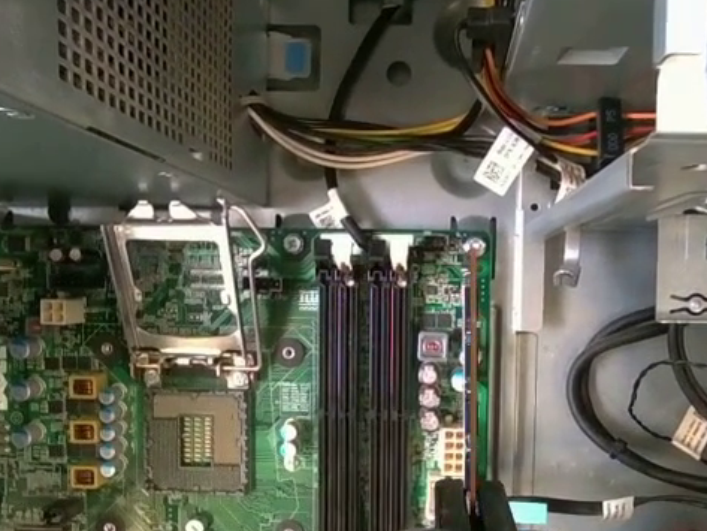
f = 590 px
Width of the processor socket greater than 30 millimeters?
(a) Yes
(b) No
(a) Yes
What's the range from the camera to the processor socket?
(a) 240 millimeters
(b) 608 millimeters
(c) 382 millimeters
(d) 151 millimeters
(a) 240 millimeters
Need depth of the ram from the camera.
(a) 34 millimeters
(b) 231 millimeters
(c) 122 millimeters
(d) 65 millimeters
(b) 231 millimeters
